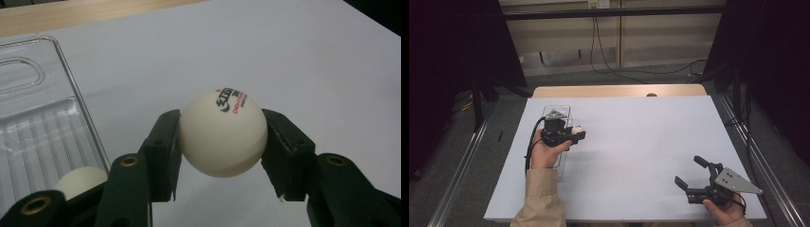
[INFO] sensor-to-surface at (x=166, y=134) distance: 7.2 cm
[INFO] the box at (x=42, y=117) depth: 19.8 cm
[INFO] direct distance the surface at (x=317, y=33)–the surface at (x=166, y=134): 40.8 cm
